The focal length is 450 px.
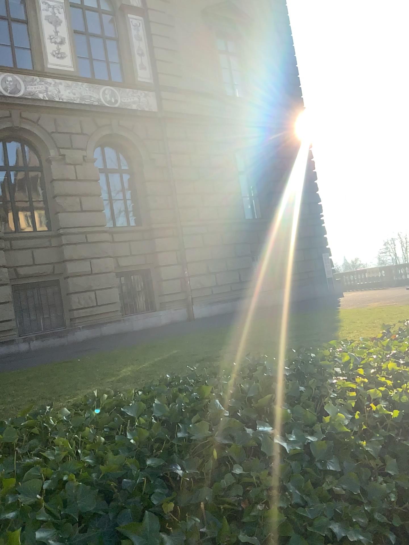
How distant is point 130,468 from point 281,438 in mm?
361

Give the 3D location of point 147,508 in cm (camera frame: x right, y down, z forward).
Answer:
(-11, 47, 88)

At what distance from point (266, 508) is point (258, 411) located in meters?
0.36

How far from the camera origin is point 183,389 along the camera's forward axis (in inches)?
56.1

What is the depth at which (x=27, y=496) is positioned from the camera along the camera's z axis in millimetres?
876

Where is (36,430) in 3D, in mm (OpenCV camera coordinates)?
(-471, 461, 1277)

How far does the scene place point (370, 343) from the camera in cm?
184

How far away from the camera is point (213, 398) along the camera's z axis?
127 cm

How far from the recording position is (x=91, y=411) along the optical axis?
4.37ft

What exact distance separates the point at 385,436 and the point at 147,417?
0.61 meters

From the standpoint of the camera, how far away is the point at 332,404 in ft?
4.15

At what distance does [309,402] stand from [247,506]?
44cm

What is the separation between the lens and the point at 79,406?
1.40m

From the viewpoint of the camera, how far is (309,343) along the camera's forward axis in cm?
189

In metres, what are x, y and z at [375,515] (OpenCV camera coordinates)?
(0.36, 0.53, 0.96)

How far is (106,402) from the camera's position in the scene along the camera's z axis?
1.47 metres
